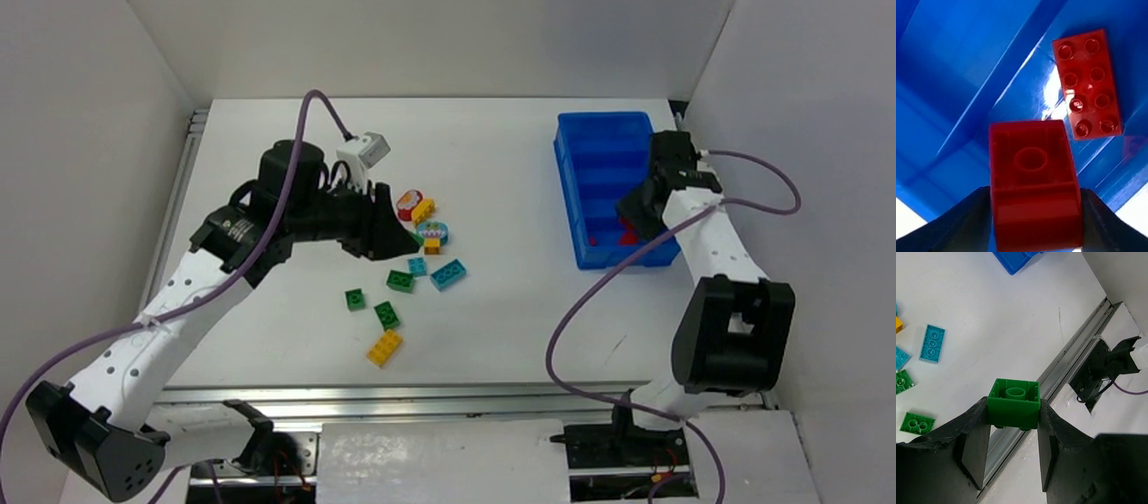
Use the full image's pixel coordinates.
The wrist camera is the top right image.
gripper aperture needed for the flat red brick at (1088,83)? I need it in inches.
About 1.2 in, judging by the image.
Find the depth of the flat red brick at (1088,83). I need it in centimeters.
That's 21.3 cm.
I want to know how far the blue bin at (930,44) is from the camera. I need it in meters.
Looks like 0.254 m.
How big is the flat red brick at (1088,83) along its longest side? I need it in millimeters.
My estimate is 62 mm.
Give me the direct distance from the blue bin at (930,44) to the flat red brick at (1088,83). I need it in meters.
Looks like 0.120 m.
